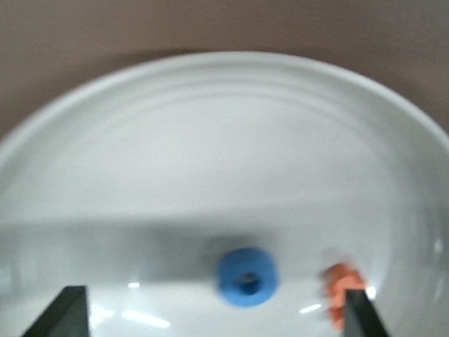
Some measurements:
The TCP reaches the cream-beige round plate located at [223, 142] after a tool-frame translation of 1 mm right, 55 mm up and 13 mm forward.
